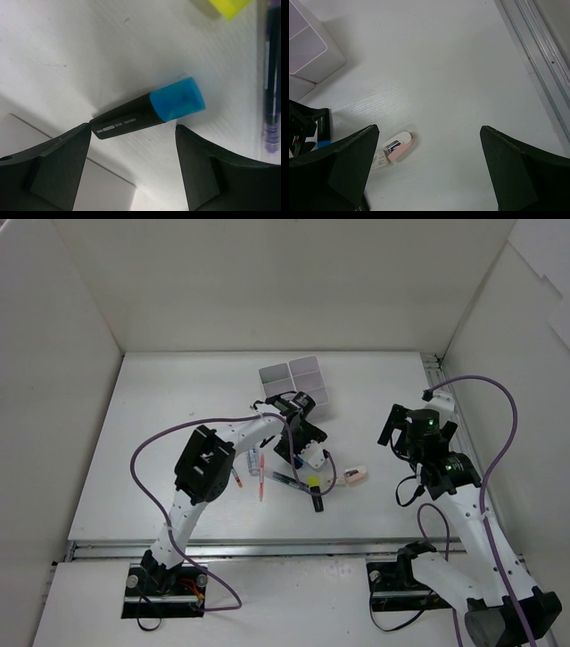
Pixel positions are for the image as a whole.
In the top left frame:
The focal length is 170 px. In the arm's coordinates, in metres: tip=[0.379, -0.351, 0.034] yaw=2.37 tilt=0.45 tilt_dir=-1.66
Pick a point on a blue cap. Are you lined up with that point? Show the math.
Blue cap: pixel (178, 100)
Spot straight below the gripper: (132, 127)
Gap right in the picture ~ 0.037 m
Gap up in the picture ~ 0.037 m
Picture right, in the arm's axes = (cos(yaw), sin(yaw)) = (cos(2.37), sin(2.37)) = (-0.717, 0.697)
Picture up, in the arm's axes = (-sin(yaw), cos(yaw)) = (-0.697, -0.717)
Move = gap right * picture right + gap up * picture up = 0.037 * (-0.717, 0.697) + 0.037 * (-0.697, -0.717) = (-0.052, -0.001) m
Goal = tip + move = (0.379, -0.351) + (-0.052, -0.001) = (0.327, -0.352) m
Length of the move = sqrt((-0.052)**2 + (-0.001)**2) = 0.052 m
Lined up (within 0.02 m)? 0.052 >= 0.02, so no
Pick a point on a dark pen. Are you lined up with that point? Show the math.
Dark pen: pixel (273, 88)
Spot straight below the gripper: (132, 127)
Gap right in the picture ~ 0.093 m
Gap up in the picture ~ 0.048 m
Picture right, in the arm's axes = (cos(yaw), sin(yaw)) = (cos(2.37), sin(2.37)) = (-0.717, 0.697)
Picture up, in the arm's axes = (-sin(yaw), cos(yaw)) = (-0.697, -0.717)
Move = gap right * picture right + gap up * picture up = 0.093 * (-0.717, 0.697) + 0.048 * (-0.697, -0.717) = (-0.100, 0.030) m
Goal = tip + move = (0.379, -0.351) + (-0.100, 0.030) = (0.279, -0.321) m
Length of the move = sqrt((-0.100)**2 + 0.030**2) = 0.104 m
Lined up (within 0.02 m)? 0.104 >= 0.02, so no
